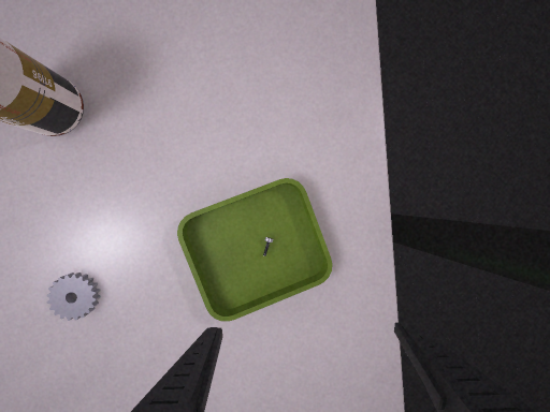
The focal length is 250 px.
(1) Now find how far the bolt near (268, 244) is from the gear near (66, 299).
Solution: 9.1 in
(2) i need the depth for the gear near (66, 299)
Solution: 11.0 in
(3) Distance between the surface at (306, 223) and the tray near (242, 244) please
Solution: 3.2 in
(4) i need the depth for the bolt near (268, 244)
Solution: 11.6 in
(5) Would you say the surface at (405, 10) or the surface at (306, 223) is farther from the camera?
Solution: The surface at (405, 10)
